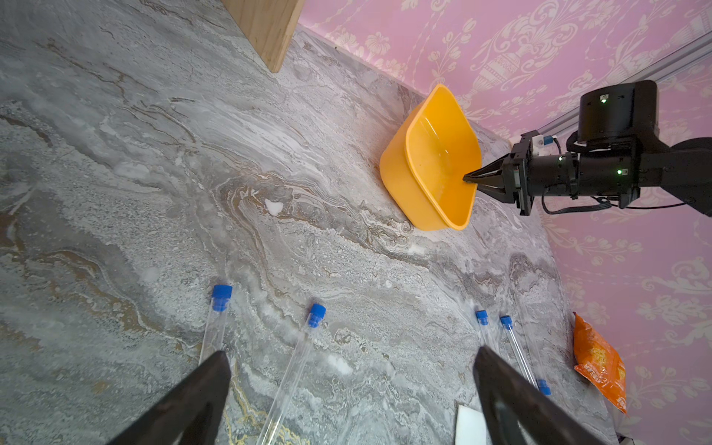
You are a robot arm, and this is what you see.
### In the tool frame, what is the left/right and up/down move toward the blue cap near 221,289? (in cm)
left 11.7 and down 6.6

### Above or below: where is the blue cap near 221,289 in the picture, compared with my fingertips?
above

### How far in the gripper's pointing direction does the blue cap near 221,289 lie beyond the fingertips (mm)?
110

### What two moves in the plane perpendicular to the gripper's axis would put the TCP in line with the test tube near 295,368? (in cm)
left 5.5 and down 14.1

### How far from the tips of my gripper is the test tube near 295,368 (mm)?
177

